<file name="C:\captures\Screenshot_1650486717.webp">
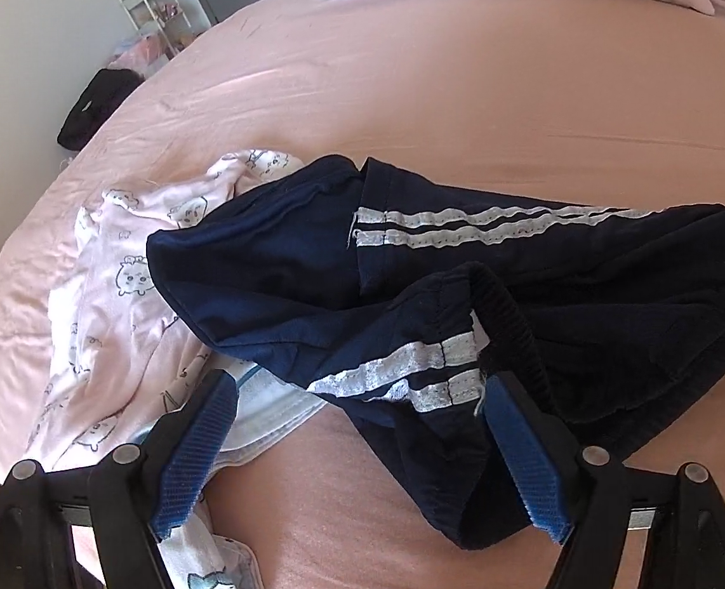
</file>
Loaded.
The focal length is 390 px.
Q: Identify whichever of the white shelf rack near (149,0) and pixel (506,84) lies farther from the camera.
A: The white shelf rack near (149,0).
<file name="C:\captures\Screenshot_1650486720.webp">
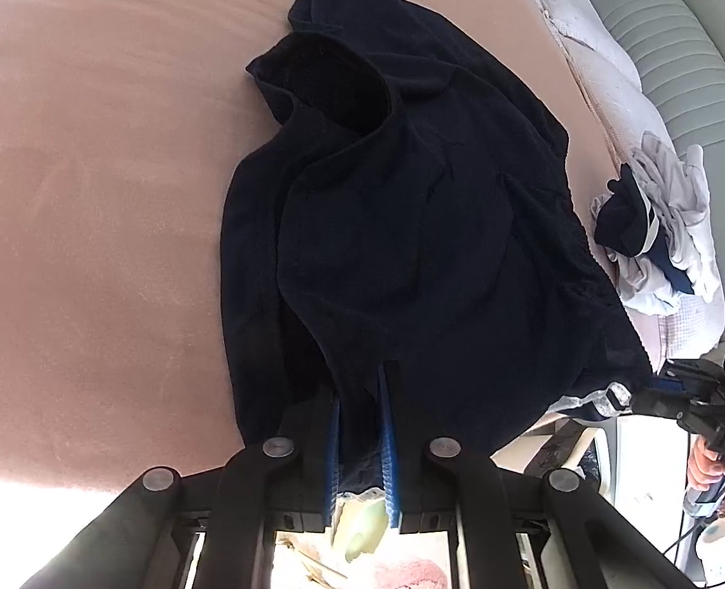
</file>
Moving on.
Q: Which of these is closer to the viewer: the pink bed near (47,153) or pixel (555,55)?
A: The pink bed near (47,153).
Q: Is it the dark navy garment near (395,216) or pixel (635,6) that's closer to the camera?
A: The dark navy garment near (395,216).
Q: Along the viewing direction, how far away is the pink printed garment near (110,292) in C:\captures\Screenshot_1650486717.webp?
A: 259 mm.
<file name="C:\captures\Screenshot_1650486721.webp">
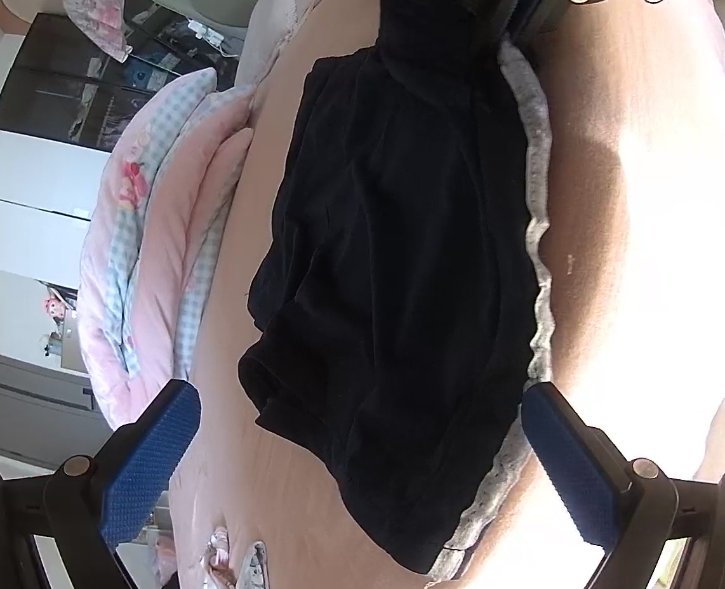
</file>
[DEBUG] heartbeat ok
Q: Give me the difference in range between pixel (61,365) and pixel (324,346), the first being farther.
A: 1789 mm.
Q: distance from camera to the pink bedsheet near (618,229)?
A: 112 mm.
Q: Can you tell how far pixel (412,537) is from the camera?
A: 128 mm.
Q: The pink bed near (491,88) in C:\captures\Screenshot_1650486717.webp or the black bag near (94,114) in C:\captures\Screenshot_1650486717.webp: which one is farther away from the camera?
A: The black bag.
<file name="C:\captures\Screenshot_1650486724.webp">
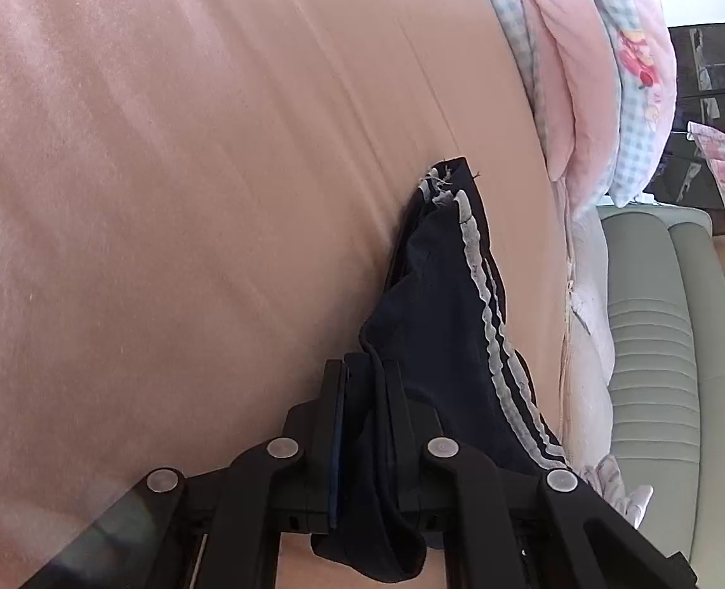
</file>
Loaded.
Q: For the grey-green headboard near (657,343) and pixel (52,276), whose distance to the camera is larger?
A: The grey-green headboard near (657,343).
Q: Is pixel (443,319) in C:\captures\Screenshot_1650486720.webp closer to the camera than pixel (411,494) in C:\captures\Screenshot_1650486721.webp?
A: No.
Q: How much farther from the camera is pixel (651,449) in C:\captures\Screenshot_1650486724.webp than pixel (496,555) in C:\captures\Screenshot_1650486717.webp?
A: 590 mm.
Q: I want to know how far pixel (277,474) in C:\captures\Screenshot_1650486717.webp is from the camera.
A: 182 mm.
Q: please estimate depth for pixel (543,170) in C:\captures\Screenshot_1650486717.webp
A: 243 mm.
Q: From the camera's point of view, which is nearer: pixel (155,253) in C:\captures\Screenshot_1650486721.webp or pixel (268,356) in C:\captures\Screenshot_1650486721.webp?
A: Pixel (268,356) in C:\captures\Screenshot_1650486721.webp.
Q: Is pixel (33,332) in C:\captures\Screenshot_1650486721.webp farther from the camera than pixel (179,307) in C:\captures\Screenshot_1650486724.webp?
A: Yes.
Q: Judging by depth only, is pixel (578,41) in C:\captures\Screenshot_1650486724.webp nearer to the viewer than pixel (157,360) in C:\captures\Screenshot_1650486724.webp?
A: No.
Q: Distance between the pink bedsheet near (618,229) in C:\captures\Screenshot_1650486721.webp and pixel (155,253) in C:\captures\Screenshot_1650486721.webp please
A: 896 mm.
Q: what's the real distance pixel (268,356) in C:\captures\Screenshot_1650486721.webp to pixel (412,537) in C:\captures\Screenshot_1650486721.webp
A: 147 mm.
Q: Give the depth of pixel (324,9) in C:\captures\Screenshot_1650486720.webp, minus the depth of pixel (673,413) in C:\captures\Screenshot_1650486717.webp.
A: 75 mm.
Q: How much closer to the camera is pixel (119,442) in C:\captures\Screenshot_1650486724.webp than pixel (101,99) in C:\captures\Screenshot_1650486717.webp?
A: 1259 mm.
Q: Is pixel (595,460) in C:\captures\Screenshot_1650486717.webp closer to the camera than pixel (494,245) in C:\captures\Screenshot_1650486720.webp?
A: Yes.
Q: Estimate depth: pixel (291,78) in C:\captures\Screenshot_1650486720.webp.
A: 145 mm.
